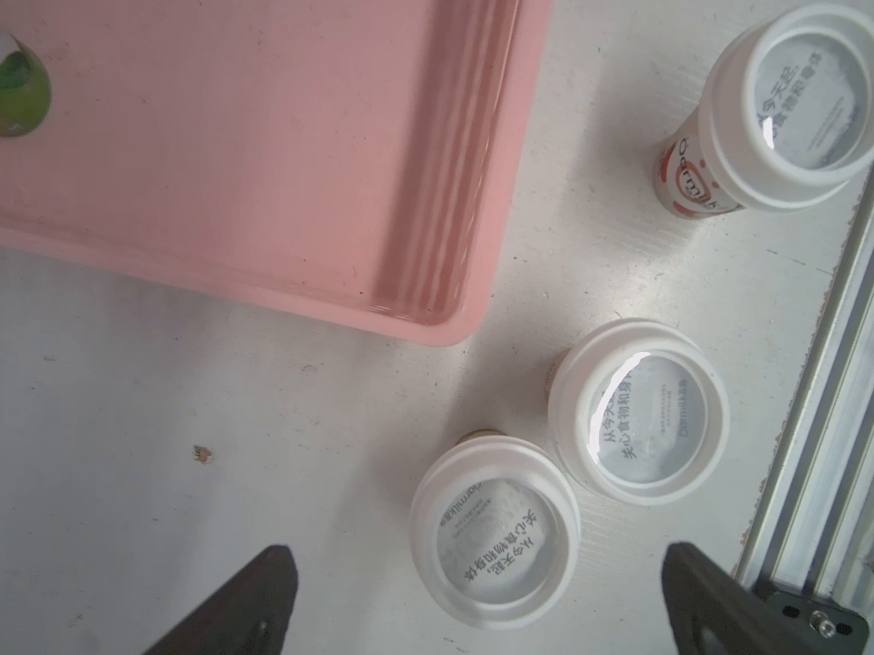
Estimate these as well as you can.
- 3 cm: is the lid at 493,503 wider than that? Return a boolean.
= true
